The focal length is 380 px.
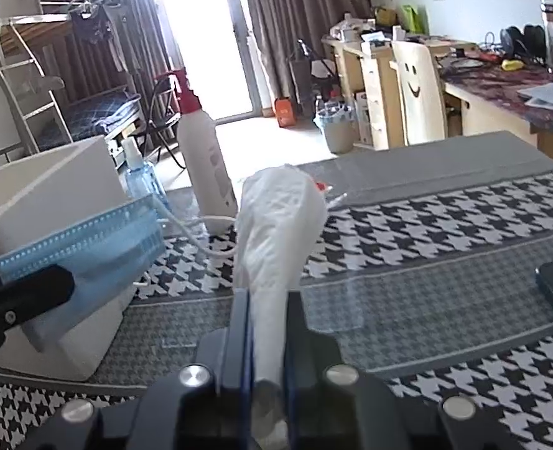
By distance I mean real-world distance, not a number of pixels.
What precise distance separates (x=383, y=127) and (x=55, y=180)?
6.085ft

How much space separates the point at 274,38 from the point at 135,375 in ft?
12.050

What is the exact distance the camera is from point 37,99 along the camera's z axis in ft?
6.053

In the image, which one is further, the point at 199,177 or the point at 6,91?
the point at 6,91

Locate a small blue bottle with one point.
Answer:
(141, 178)

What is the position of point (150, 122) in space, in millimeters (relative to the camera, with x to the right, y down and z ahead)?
(-1076, -867, 3065)

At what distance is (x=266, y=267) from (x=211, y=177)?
0.321 metres

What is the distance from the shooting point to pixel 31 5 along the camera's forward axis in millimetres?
2967

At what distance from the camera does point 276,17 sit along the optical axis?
130.10 inches

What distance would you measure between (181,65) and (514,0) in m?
3.247

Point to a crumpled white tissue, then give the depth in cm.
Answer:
(275, 228), 13.5 cm

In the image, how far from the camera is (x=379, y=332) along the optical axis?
27.6cm

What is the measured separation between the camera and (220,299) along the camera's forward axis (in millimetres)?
350

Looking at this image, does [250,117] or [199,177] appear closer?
[199,177]

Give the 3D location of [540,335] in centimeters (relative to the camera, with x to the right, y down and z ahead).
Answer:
(19.5, 8.4, 22.4)

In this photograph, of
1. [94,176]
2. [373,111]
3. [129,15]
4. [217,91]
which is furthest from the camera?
[217,91]

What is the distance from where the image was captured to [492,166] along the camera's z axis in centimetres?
45.9

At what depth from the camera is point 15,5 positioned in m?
2.703

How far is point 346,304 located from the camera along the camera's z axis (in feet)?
1.017
